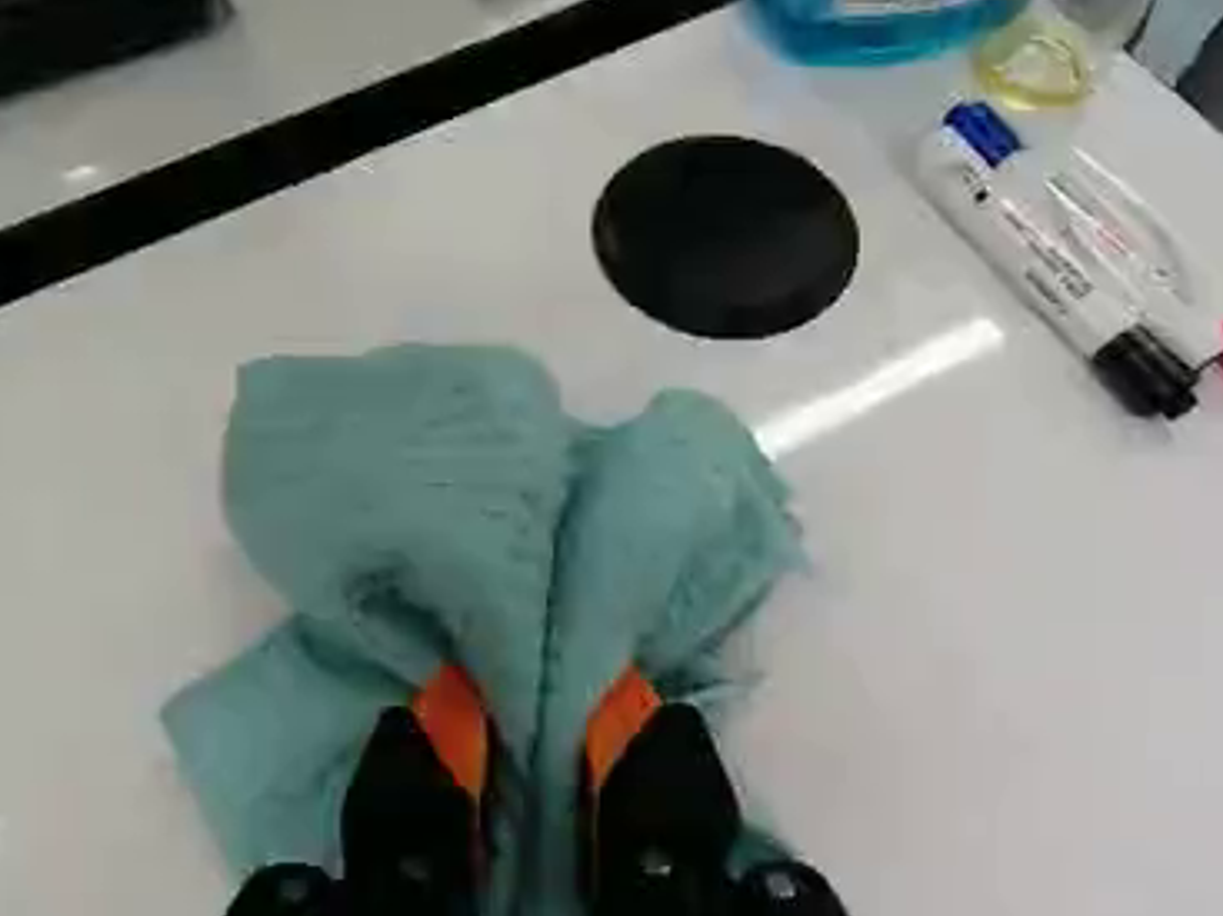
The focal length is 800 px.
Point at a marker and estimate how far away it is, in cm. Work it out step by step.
Location: (1148, 378)
Edge pixels: (936, 129), (1193, 404)
Apparent span = √((1193 - 936)² + (404 - 129)²) = 376 px
Actual span ≈ 12.1 cm
Depth = focal length × actual span / apparent span = 800 × 12.1 / 376 = 25.7 cm
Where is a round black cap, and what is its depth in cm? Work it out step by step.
Location: (724, 234)
Edge pixels: (594, 238), (858, 238)
Apparent span = 858 - 594 = 264 px
Actual span ≈ 9.0 cm
Depth = focal length × actual span / apparent span = 800 × 9.0 / 264 = 27.3 cm
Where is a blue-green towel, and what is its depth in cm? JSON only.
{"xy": [434, 517], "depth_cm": 14.6}
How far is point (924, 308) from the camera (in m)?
0.262
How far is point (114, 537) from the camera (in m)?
0.233
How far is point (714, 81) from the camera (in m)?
0.302
